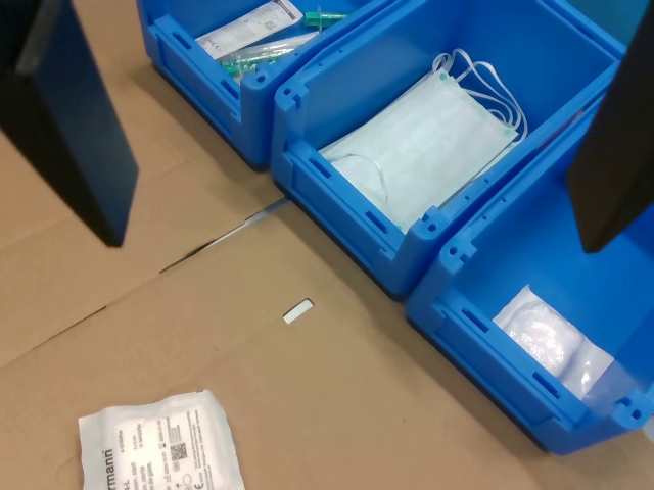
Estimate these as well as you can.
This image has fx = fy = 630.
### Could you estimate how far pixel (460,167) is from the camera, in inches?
around 21.2 inches

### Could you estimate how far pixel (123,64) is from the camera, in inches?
around 21.7 inches

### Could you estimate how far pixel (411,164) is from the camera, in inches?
around 20.7 inches

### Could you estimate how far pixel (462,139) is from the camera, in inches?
around 21.7 inches

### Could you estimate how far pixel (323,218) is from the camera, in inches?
around 19.2 inches

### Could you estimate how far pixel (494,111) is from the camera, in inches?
around 22.8 inches

